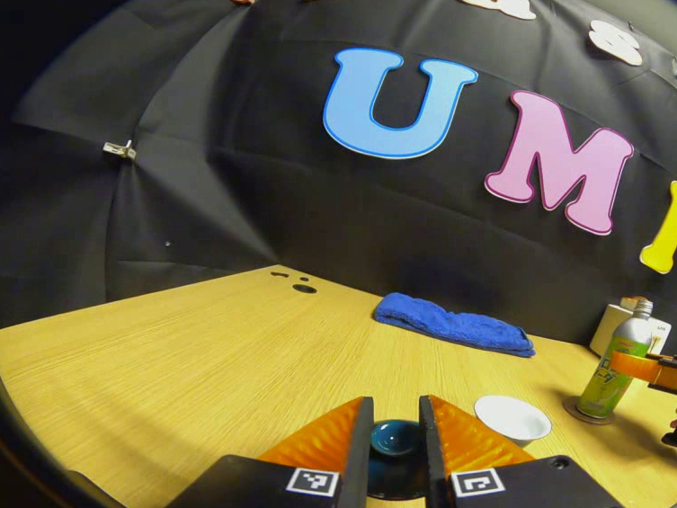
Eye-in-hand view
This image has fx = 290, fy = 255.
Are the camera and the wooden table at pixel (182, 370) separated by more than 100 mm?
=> Yes.
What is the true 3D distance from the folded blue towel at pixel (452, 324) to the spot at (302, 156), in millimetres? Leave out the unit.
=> 572
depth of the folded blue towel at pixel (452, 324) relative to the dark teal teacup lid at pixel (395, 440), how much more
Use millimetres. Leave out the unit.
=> 464
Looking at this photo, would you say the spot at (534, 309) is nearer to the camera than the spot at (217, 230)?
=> Yes.
